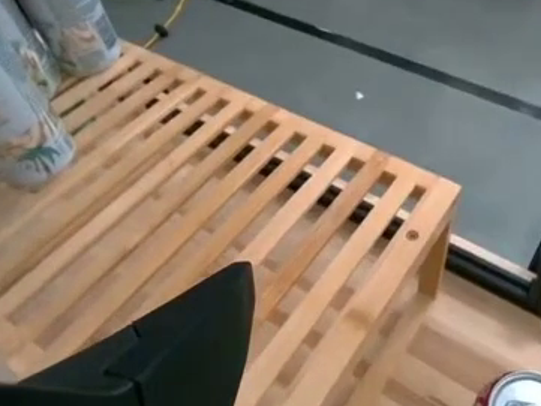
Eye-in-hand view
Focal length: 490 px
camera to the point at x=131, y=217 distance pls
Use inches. 14.7 inches
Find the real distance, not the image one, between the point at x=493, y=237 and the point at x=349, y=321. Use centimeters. 133.1 centimeters
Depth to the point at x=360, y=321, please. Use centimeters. 28.3 centimeters
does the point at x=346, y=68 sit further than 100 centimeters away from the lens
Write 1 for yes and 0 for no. 1
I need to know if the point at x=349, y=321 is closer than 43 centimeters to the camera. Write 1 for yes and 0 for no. 1
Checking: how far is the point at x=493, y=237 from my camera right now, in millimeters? 1441 millimeters
